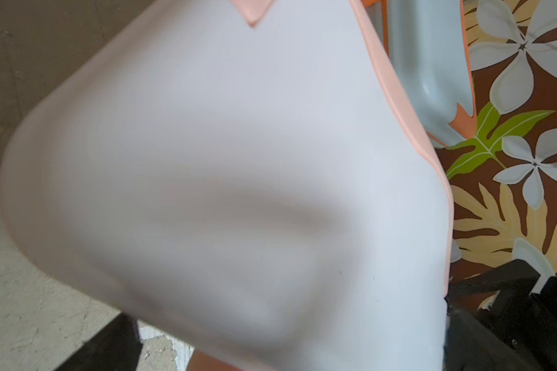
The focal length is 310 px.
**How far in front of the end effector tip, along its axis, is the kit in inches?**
0.4 inches

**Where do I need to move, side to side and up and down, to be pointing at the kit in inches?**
left: 0.6 inches, then up: 1.9 inches

